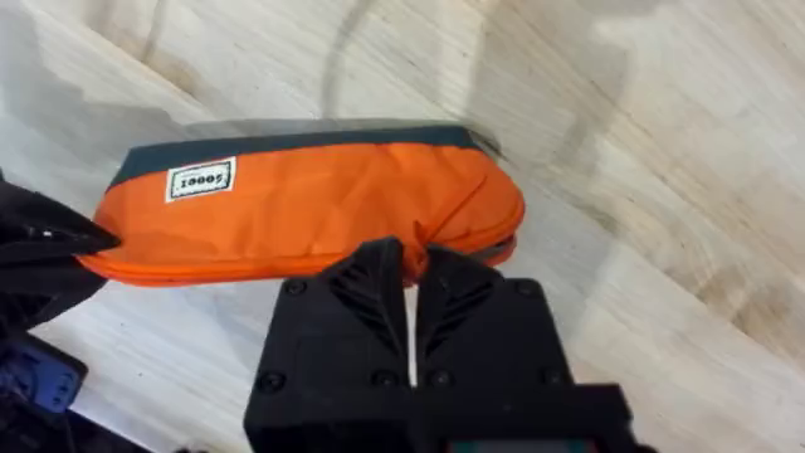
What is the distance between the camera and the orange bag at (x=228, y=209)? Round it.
23 cm.

